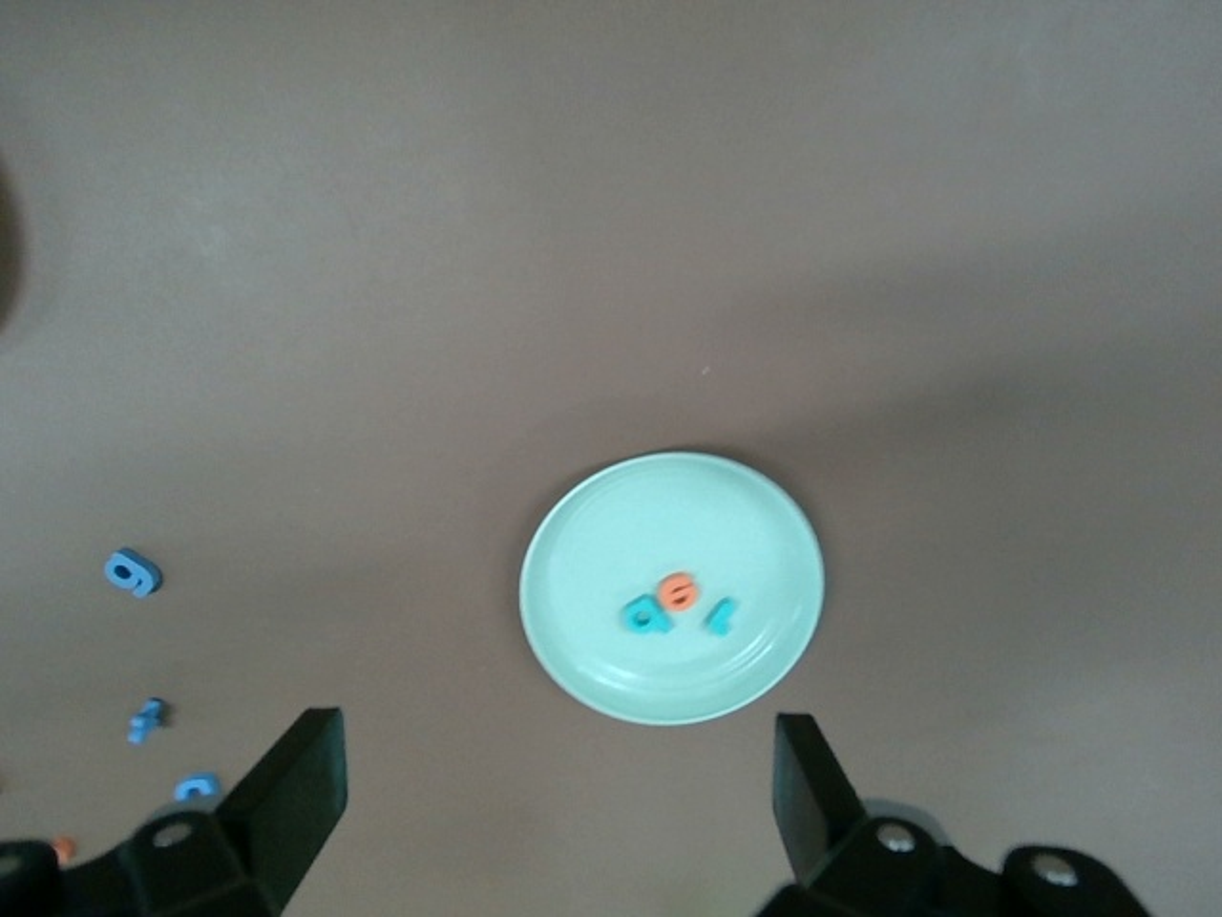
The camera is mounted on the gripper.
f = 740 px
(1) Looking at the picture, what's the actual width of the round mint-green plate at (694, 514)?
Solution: 0.199 m.
